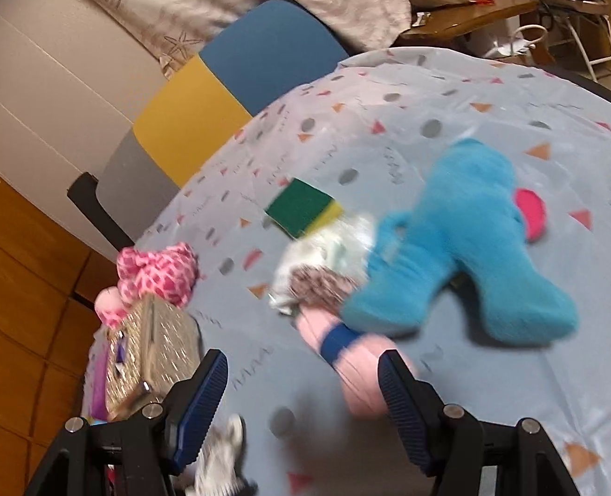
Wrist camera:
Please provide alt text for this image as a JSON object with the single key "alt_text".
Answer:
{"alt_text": "Robot gripper above plush toys and assorted objects on a cloth printed with dots and triangles"}
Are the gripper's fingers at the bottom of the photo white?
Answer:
No, the gripper's fingers are black.
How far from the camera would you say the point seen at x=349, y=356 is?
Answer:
7.9in.
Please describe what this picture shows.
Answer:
A black two-fingered gripper is positioned over a pale patterned cloth on which soft toys and other assorted items are scattered.
